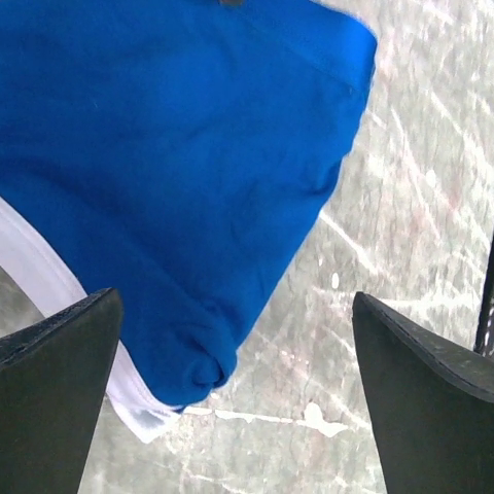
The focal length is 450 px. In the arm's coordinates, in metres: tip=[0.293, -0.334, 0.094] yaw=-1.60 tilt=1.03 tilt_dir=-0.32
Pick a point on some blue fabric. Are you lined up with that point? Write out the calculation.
Blue fabric: pixel (153, 117)
Spot straight below the gripper: (193, 297)
Offset right in the image ~ -0.015 m
Offset up in the image ~ 0.082 m
Image right, in the arm's axes = (cos(yaw), sin(yaw)) = (cos(-1.60), sin(-1.60)) = (-0.029, -1.000)
Image up, in the arm's axes = (-sin(yaw), cos(yaw)) = (1.000, -0.029)
Move = offset right * image right + offset up * image up = -0.015 * (-0.029, -1.000) + 0.082 * (1.000, -0.029) = (0.082, 0.013) m
Target = tip + move = (0.293, -0.334) + (0.082, 0.013) = (0.375, -0.321) m
Length of the move = sqrt(0.082**2 + 0.013**2) = 0.083 m
Lined up (within 0.02 m)? 0.083 >= 0.02, so no
